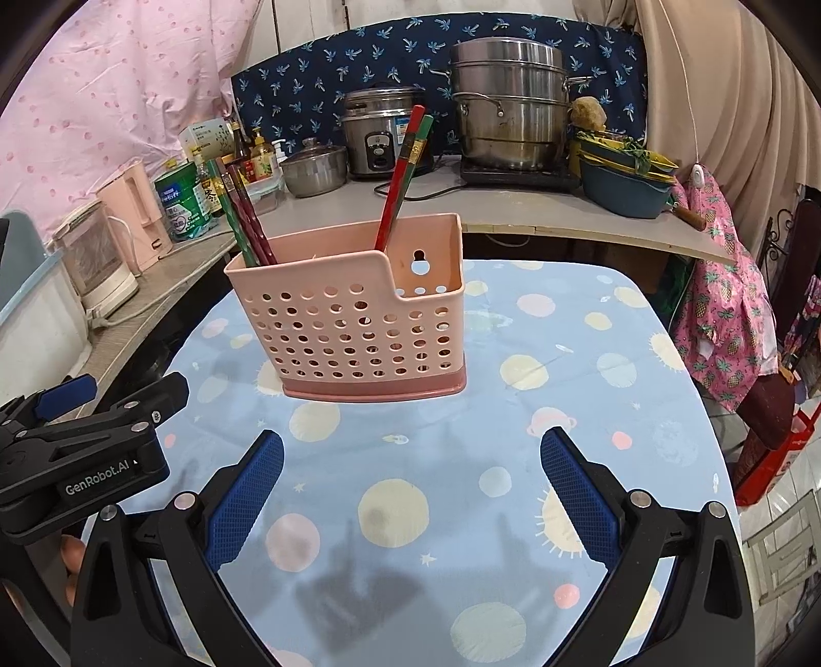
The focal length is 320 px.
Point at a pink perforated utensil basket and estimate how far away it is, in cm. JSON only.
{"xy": [352, 322], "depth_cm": 23.7}
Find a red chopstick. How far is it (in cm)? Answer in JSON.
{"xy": [417, 114], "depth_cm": 16.5}
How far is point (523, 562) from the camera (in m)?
0.171
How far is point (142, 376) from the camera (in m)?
0.451
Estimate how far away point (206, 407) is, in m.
0.307
